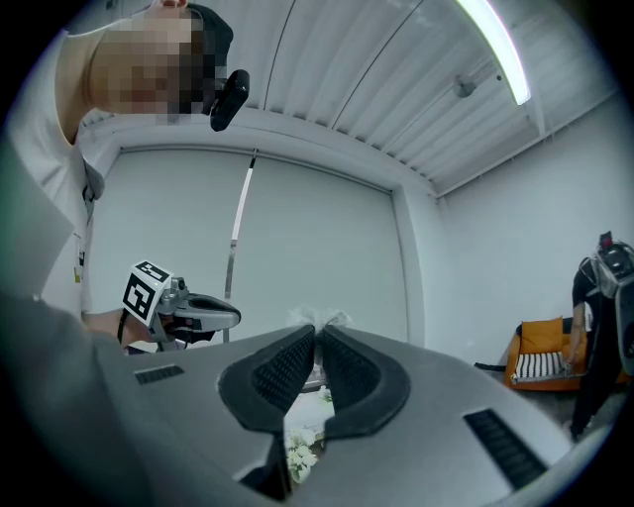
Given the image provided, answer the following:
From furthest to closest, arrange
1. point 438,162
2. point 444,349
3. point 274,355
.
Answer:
1. point 438,162
2. point 444,349
3. point 274,355

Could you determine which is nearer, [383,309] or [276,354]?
[276,354]

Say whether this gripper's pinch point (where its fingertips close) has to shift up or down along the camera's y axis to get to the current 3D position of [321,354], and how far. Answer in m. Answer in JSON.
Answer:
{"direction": "down", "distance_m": 0.023}

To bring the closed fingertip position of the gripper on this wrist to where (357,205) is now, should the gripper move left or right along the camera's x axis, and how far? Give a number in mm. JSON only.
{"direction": "right", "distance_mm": 436}

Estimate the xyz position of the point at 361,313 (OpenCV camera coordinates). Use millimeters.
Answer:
(389, 564, 1289)

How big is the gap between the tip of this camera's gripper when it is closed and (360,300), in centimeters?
133.4

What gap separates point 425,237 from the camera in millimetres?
1659

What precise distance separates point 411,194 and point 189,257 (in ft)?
8.37

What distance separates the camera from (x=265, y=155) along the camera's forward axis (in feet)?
4.33

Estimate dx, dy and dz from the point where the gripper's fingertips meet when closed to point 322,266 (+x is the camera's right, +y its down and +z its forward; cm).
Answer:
(3.9, 7.3, 115.6)

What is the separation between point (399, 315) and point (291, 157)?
206.6 centimetres

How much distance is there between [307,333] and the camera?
0.10 meters

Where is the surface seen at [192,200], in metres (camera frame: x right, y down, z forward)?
(-1.063, -0.436, 1.003)

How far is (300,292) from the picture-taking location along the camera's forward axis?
1142 mm

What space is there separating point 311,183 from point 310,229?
1.693ft

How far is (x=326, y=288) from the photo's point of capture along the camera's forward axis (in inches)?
48.36

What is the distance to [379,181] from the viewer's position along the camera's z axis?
5.729 feet

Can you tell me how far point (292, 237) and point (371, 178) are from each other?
4.191 ft

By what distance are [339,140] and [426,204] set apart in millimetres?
1587

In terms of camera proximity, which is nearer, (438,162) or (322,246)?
(322,246)

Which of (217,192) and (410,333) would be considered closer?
(217,192)

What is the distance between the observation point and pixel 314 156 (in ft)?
4.66

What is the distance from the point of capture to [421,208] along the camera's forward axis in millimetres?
1811

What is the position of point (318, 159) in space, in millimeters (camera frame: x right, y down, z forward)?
(-3, -994, 1458)

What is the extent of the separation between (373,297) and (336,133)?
71.31 inches

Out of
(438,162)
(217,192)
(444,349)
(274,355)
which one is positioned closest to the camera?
(274,355)

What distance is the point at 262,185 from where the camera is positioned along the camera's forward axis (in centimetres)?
124.7
